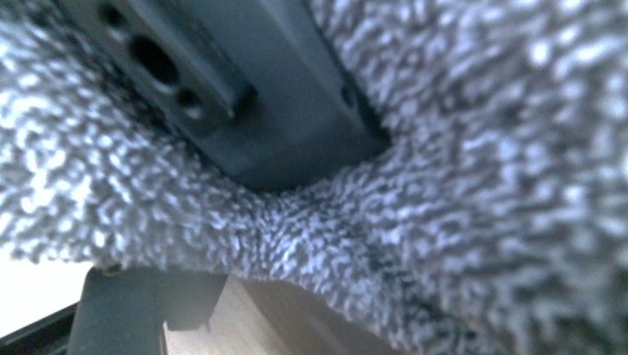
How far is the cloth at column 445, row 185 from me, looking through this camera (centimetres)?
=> 3.3 cm.
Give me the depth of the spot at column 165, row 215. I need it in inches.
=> 1.5 in.
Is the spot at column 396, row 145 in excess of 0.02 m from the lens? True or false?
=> True.
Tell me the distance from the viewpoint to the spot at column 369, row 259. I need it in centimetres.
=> 4.1 cm.
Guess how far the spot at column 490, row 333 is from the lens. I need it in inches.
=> 1.2 in.
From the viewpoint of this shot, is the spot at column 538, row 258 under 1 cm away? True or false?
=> False.
